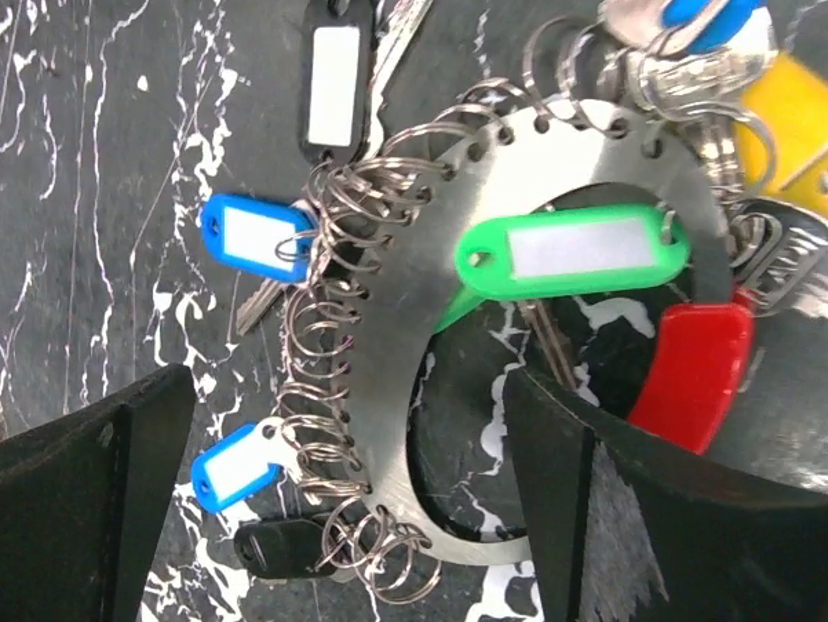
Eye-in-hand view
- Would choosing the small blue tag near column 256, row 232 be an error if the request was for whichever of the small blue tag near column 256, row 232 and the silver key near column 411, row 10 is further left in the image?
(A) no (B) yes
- A
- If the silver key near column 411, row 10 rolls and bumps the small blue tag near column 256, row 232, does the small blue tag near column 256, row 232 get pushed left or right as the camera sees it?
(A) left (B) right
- A
